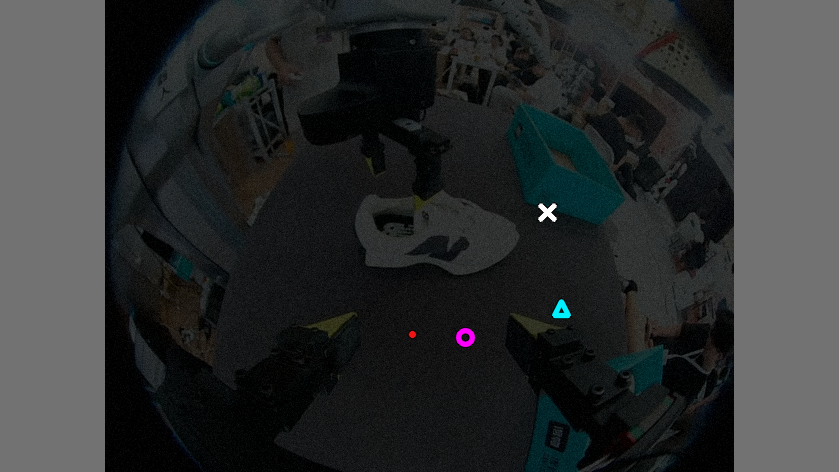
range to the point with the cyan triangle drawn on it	35.6 centimetres
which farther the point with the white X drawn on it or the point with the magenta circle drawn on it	The point with the white X drawn on it
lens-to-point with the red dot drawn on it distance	30.2 centimetres
